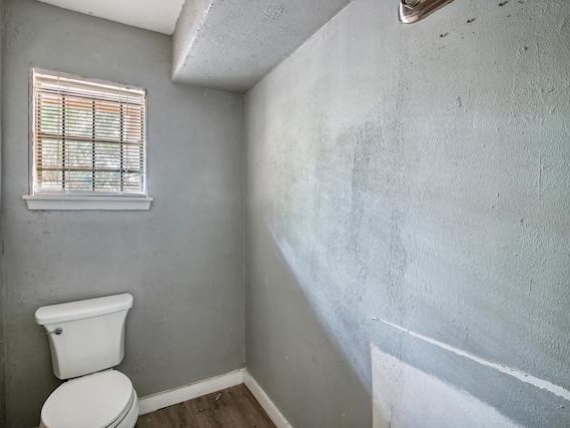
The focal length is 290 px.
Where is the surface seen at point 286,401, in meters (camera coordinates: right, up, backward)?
(0.00, -1.08, -1.65)

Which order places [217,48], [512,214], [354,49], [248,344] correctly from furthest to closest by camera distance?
[248,344]
[217,48]
[354,49]
[512,214]

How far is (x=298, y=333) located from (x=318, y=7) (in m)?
1.53

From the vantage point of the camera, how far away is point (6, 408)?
1.51 metres

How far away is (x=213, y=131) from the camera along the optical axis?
2.02m

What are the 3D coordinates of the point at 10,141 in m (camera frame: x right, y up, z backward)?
(-1.43, 0.37, -1.48)

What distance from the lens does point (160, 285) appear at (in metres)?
1.88

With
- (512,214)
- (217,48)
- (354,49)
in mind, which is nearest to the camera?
(512,214)

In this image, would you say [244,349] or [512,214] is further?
[244,349]

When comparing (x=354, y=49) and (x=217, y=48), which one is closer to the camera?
(x=354, y=49)

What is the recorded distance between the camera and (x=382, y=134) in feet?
3.37

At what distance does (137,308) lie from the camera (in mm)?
1815

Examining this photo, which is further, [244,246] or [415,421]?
[244,246]

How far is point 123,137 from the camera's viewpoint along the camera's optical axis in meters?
1.78

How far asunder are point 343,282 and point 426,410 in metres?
0.49

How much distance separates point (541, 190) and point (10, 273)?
2220 mm

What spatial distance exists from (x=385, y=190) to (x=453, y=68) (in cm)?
40

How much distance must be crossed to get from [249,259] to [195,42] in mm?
1343

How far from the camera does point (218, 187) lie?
2046 mm

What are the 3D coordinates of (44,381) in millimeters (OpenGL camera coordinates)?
(-1337, -930, -1590)

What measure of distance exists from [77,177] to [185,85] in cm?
89

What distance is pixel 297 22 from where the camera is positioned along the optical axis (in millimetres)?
1267

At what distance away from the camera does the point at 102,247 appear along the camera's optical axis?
1.71 m
